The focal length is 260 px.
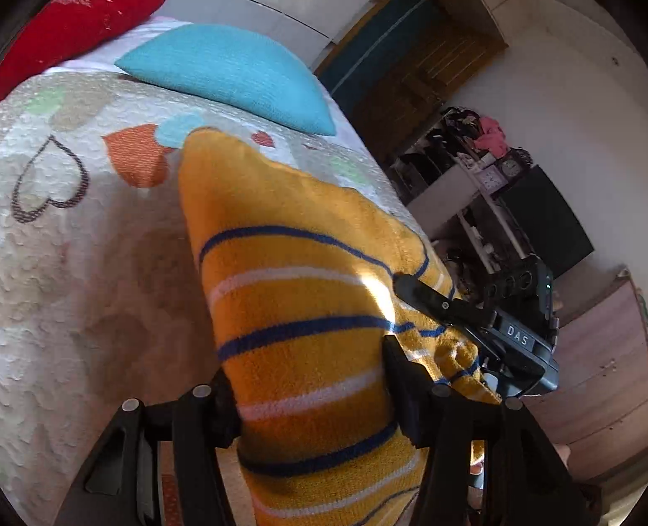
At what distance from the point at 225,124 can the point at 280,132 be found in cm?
11.2

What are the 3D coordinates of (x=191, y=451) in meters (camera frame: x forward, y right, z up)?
(0.047, -0.035, -0.049)

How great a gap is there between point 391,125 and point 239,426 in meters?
2.846

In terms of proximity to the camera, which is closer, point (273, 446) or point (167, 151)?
point (273, 446)

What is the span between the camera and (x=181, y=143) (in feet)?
0.878

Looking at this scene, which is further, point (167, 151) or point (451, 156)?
point (451, 156)

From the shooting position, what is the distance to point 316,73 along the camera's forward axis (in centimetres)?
220.4

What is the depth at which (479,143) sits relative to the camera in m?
1.574

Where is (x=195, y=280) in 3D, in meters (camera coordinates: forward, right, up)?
(0.190, -0.104, -0.013)

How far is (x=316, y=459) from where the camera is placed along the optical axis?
0.068 m

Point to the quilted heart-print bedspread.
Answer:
(73,277)

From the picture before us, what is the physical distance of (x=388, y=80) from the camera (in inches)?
95.55

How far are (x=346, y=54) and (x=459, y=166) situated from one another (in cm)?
191.6

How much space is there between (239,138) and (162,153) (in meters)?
0.126

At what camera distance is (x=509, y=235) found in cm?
118.0

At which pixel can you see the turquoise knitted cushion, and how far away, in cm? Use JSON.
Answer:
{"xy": [233, 77], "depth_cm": 32.2}

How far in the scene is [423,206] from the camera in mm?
1745

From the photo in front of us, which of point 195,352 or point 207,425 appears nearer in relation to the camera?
point 207,425

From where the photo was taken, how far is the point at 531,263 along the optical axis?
17.3cm
